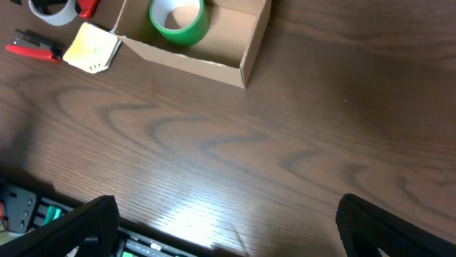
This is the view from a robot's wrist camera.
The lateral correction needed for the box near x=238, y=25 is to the right.
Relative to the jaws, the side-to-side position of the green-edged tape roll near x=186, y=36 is 0.07 m to the left.
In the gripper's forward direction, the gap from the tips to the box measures 0.37 m.
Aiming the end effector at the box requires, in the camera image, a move up.
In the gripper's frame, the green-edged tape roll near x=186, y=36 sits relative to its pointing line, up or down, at 0.05 m up.
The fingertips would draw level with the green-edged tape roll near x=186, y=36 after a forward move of 0.32 m.
